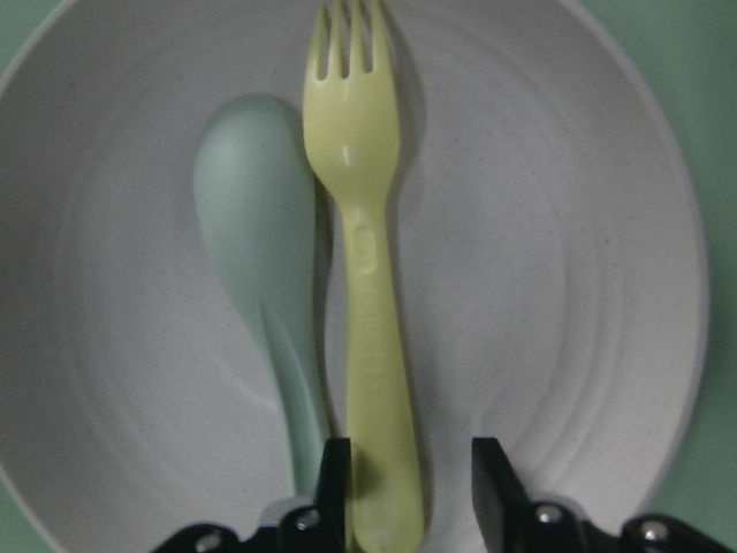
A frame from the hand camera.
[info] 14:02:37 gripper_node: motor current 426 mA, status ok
Give me the range from the camera to the grey-green spoon located at (249,195). (Unit: inches) A rough figure will do. 6
What's the distance to the point at (289,502) from the camera position (inches)? A rough figure will do. 5
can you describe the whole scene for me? a round, light grey plate with fine speckles sits on a green surface. a yellow fork and a grey-green spoon rest on it next to each other, with the spoon on the left. two black gripper fingers reach in from the bottom of the view.
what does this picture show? a pale yellow fork and a grey-green spoon lie side by side on a speckled light grey plate, with black gripper fingers at the bottom edge.
Where along the depth axis is the pale-yellow fork located at (369,288), counting from the camera (inches)? A rough figure will do. 6
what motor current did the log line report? it reported a motor current of 426 mA.
